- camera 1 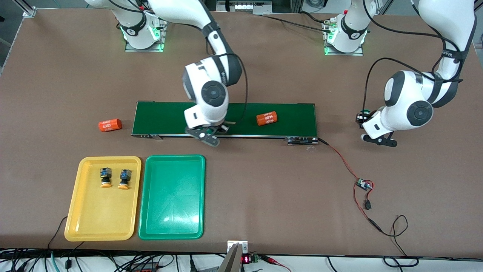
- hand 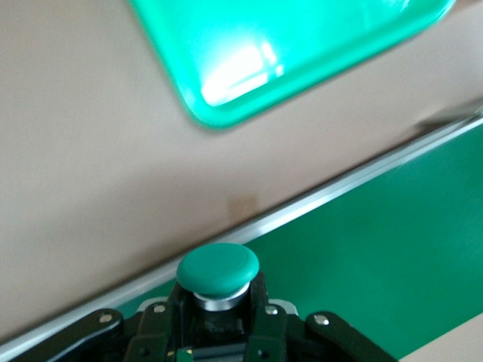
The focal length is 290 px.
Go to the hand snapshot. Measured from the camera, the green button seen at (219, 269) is 5.3 inches away.
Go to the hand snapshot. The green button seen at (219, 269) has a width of 1.5 inches.
